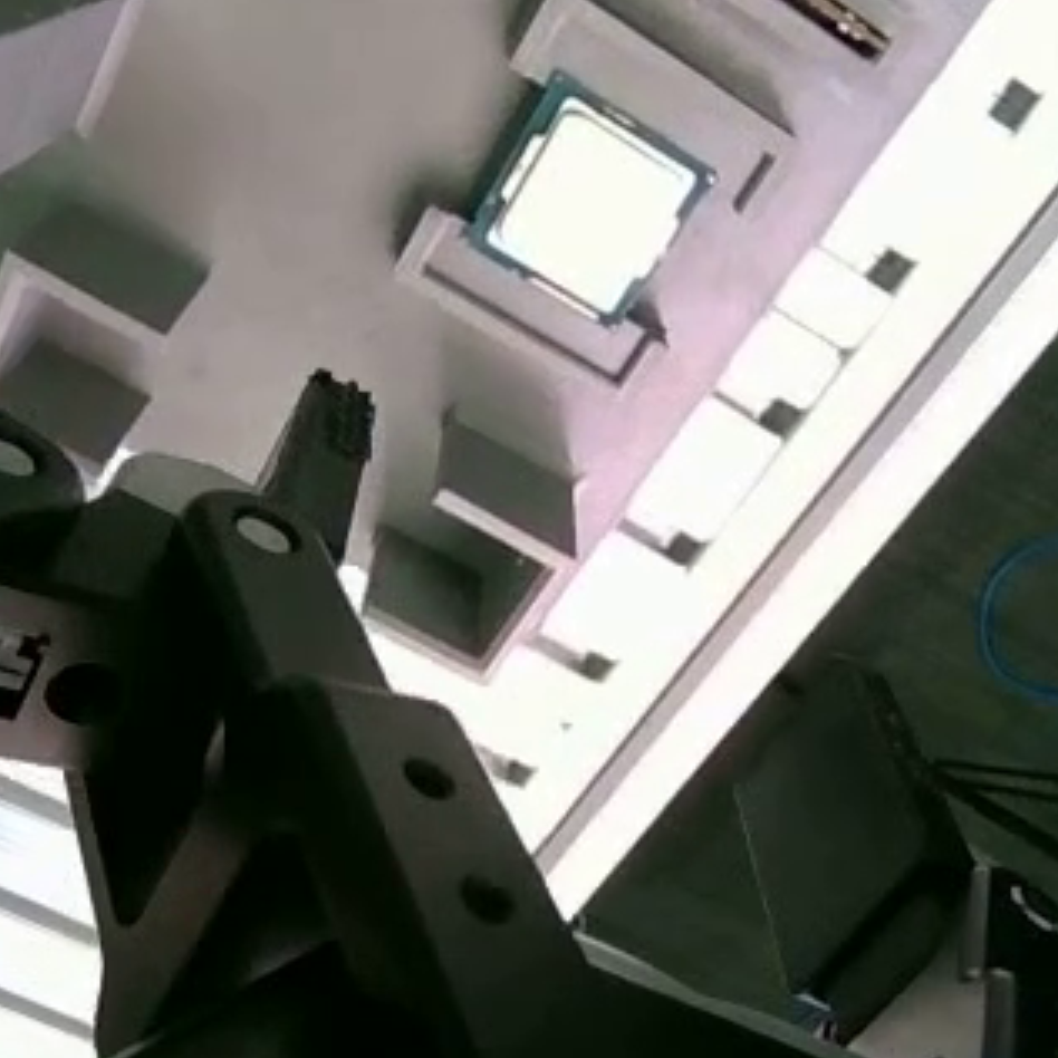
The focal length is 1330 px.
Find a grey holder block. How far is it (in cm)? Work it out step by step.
Position in the image: (577, 38)
Edges: (530, 21), (777, 175)
Size in the image = sqrt((777 - 530)**2 + (175 - 21)**2) = 291 px
Actual size ~ 5.7 cm
Depth = focal length * actual size / size in the image = 1330 * 5.7 / 291 = 26.1 cm
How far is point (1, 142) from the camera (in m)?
0.223
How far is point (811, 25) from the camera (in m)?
0.236
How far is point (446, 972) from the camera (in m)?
0.074
